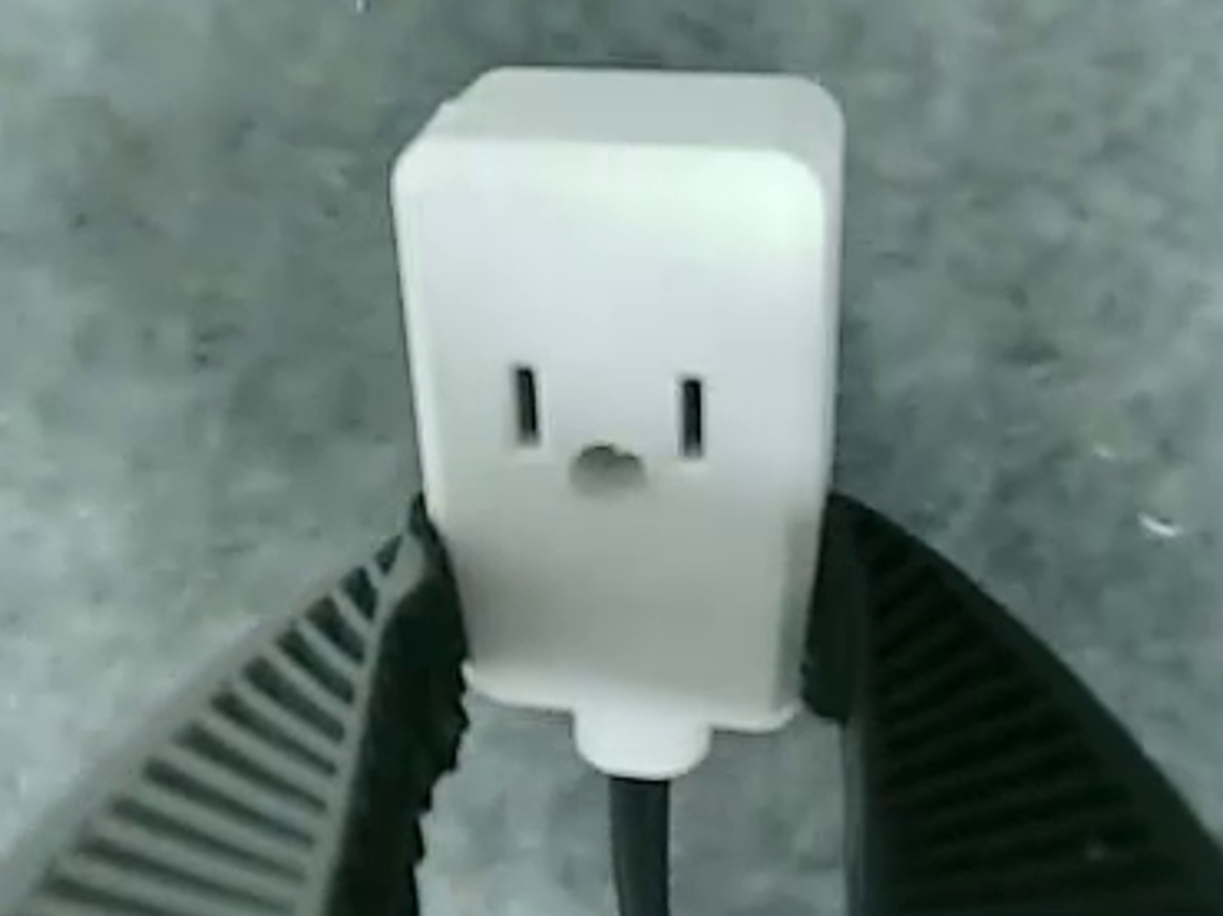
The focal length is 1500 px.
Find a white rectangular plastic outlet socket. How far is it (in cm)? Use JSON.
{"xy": [613, 233], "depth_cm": 9.7}
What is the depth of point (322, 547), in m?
0.133
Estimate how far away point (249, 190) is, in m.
0.127
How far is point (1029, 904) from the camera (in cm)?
7.9
